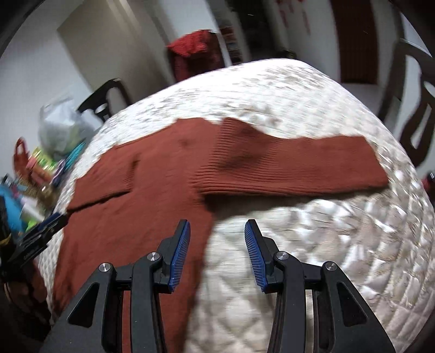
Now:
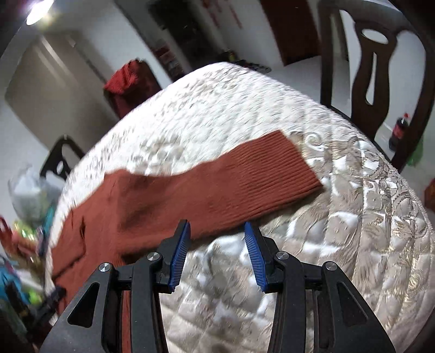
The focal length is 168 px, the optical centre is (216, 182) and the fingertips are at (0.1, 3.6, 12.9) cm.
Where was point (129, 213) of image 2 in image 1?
[231, 156]
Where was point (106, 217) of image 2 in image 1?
[180, 157]
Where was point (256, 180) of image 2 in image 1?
[350, 164]
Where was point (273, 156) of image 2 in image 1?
[360, 153]
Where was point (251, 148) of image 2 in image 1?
[345, 141]
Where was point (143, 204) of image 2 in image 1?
[247, 152]
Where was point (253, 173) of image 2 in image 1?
[346, 159]
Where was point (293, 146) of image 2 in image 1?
[372, 151]
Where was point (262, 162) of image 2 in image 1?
[353, 154]
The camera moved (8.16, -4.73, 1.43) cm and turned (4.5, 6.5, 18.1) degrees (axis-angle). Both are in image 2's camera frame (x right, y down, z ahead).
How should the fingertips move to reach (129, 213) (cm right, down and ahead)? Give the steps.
Match in image 1: (231, 156)
Lens distortion: too large to triangulate
Estimated depth ≈ 15.6 cm
Right of the camera ≈ -9.1 cm
Down from the camera ≈ 3.3 cm
Offset = (right, down, depth) - fingertips = (-9.1, 3.3, 15.6) - (0.1, 3.6, 12.9) = (-9.2, -0.3, 2.7) cm
Would the fingertips close on that exact spot? no
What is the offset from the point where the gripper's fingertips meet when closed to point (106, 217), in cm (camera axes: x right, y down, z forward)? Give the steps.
Match in image 1: (180, 157)
Lens distortion: too large to triangulate
Estimated depth ≈ 20.9 cm
Right of the camera ≈ -16.5 cm
Down from the camera ≈ 5.3 cm
Offset = (right, down, depth) - fingertips = (-16.5, 5.3, 20.9) - (0.1, 3.6, 12.9) = (-16.6, 1.7, 8.0) cm
Would the fingertips close on that exact spot? no
